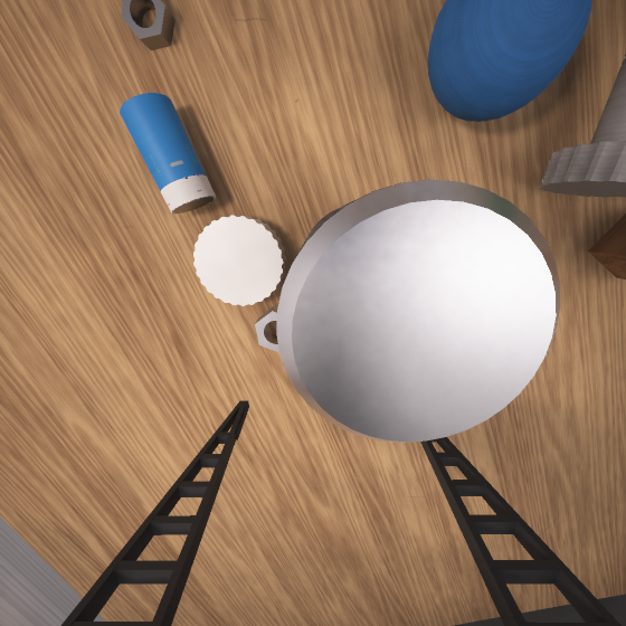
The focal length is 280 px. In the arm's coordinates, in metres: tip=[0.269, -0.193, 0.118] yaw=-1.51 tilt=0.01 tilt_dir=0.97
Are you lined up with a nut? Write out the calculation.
Nut: pixel (266, 333)
Where the gripper would land: (323, 363)
Offset right in the picture ≈ -0.038 m
Offset up in the picture ≈ 0.027 m
Picture right, in the arm's axes = (cos(yaw), sin(yaw)) = (cos(-1.51), sin(-1.51)) = (0.061, -0.998)
Picture up, in the arm's axes = (-sin(yaw), cos(yaw)) = (0.998, 0.061)
Move = offset right × picture right + offset up × picture up = -0.038 × (0.061, -0.998) + 0.027 × (0.998, 0.061) = (0.025, 0.040) m
Target = tip + move = (0.269, -0.193) + (0.025, 0.040) = (0.294, -0.153) m
Distance to move = √(0.025² + 0.040²) = 0.047 m
Lined up (within 0.02 m)? 0.047 ≥ 0.02, so no
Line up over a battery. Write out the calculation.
Battery: pixel (167, 151)
Where the gripper would land: (323, 363)
Offset right in the picture ≈ -0.076 m
Offset up in the picture ≈ 0.132 m
Picture right, in the arm's axes = (cos(yaw), sin(yaw)) = (cos(-1.51), sin(-1.51)) = (0.061, -0.998)
Picture up, in the arm's axes = (-sin(yaw), cos(yaw)) = (0.998, 0.061)
Move = offset right × picture right + offset up × picture up = -0.076 × (0.061, -0.998) + 0.132 × (0.998, 0.061) = (0.127, 0.084) m
Target = tip + move = (0.269, -0.193) + (0.127, 0.084) = (0.396, -0.109) m
Distance to move = √(0.127² + 0.084²) = 0.152 m
Lined up before the move (within 0.02 m)? 0.152 ≥ 0.02, so no
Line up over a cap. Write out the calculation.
Cap: pixel (239, 259)
Where the gripper would land: (323, 363)
Offset right in the picture ≈ -0.048 m
Offset up in the picture ≈ 0.077 m
Picture right, in the arm's axes = (cos(yaw), sin(yaw)) = (cos(-1.51), sin(-1.51)) = (0.061, -0.998)
Picture up, in the arm's axes = (-sin(yaw), cos(yaw)) = (0.998, 0.061)
Move = offset right × picture right + offset up × picture up = -0.048 × (0.061, -0.998) + 0.077 × (0.998, 0.061) = (0.074, 0.053) m
Target = tip + move = (0.269, -0.193) + (0.074, 0.053) = (0.343, -0.140) m
Distance to move = √(0.074² + 0.053²) = 0.091 m
Lined up before the move (within 0.02 m)? 0.091 ≥ 0.02, so no
